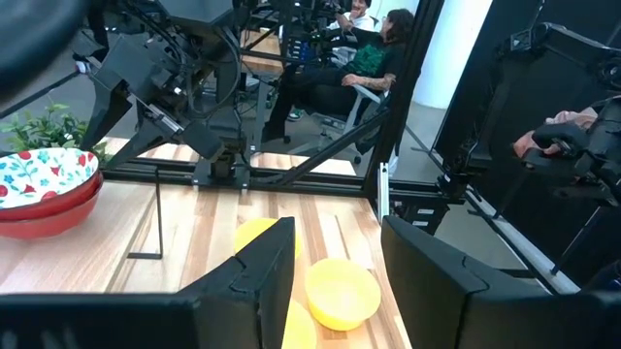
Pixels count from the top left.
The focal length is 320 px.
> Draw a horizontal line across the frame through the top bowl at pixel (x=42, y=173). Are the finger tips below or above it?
below
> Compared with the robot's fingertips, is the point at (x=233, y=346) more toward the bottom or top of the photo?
bottom
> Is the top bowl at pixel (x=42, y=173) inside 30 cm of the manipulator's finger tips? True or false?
false
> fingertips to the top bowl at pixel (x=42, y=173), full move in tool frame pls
left 32.9 cm, down 6.4 cm and forward 24.7 cm
